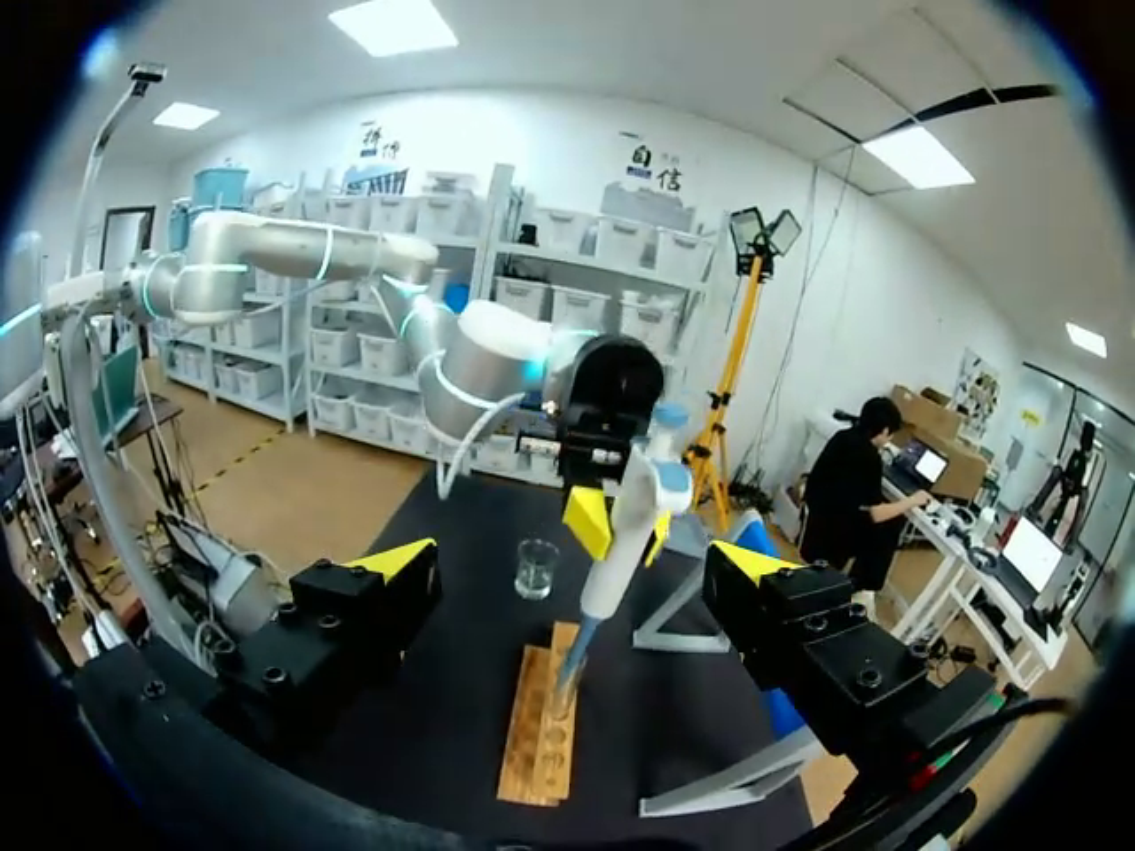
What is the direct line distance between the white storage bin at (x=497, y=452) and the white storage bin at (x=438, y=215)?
approx. 1408 millimeters

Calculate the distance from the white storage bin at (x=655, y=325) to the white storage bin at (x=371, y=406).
approx. 1700 millimeters

